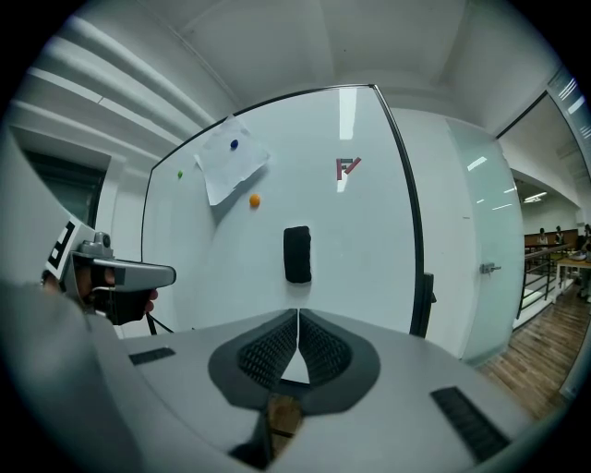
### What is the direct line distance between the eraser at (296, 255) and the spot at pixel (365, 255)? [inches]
Roughly 5.6 in.

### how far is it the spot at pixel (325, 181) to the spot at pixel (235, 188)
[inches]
Around 9.1 in.

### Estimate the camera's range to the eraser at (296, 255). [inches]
Close to 11.4 in.

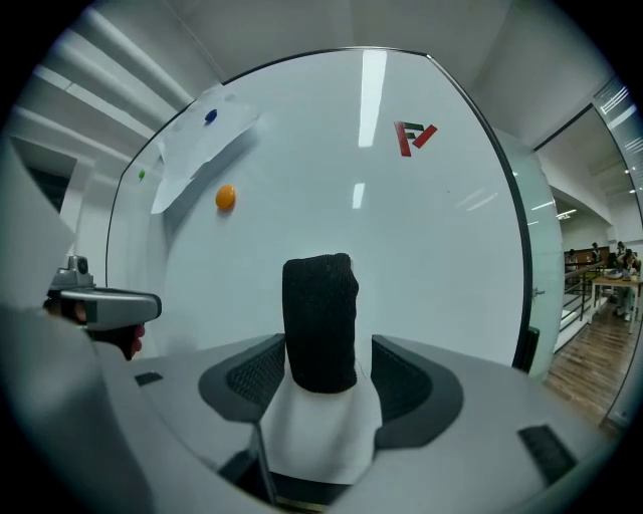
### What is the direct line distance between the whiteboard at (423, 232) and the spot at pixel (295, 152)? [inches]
Roughly 6.3 in.

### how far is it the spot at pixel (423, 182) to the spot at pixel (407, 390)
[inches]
Around 6.7 in.

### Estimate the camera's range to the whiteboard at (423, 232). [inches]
Close to 5.0 in.

